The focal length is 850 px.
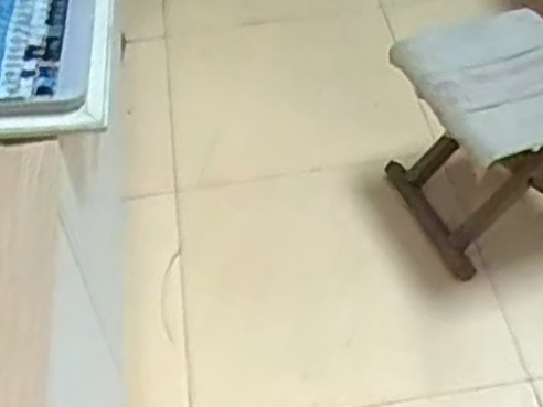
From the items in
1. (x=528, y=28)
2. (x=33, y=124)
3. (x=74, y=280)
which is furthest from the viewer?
(x=528, y=28)

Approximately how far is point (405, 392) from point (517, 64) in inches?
22.53

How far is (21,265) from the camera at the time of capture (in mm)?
966

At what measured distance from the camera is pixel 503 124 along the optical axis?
49.33 inches

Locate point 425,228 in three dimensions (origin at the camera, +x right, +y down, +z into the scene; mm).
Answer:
(281, 46, 1548)

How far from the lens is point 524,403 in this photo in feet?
4.36

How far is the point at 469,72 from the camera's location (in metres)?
1.44

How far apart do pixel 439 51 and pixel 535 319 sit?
0.47m

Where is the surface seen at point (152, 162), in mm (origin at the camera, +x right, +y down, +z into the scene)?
(-278, -96, 2001)

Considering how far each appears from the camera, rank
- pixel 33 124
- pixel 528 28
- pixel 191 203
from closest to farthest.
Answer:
pixel 33 124, pixel 528 28, pixel 191 203

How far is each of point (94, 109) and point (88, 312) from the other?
0.32 m

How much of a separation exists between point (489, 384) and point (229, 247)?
51.9cm

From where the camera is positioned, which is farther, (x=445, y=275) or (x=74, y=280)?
(x=445, y=275)

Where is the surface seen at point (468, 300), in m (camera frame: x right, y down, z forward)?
(0.332, 0.164, 1.435)

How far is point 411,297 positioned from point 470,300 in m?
0.10

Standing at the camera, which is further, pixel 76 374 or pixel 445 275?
pixel 445 275

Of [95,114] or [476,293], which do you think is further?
[476,293]

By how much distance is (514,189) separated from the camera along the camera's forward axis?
1439 mm

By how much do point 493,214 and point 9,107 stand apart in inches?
32.71

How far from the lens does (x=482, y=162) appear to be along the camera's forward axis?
4.125 ft

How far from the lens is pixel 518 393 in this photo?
4.350 ft

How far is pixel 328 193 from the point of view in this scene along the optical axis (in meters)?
1.62

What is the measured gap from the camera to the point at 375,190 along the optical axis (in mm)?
1694
